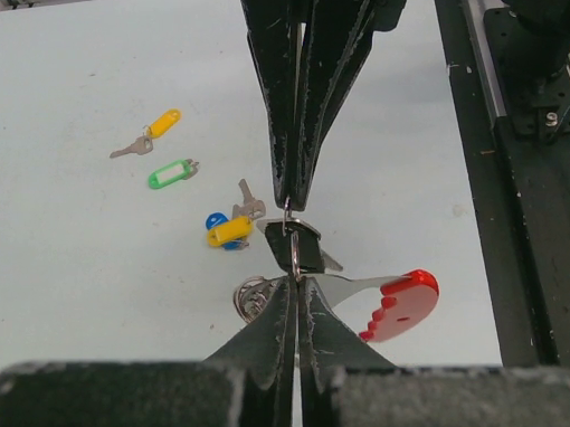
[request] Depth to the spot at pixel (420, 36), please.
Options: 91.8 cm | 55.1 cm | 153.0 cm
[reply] 55.1 cm
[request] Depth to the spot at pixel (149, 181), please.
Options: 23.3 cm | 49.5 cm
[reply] 49.5 cm
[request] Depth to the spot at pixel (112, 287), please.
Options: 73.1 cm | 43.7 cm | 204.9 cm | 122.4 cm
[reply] 43.7 cm
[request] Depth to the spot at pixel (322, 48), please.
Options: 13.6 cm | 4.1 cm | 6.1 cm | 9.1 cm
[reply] 13.6 cm
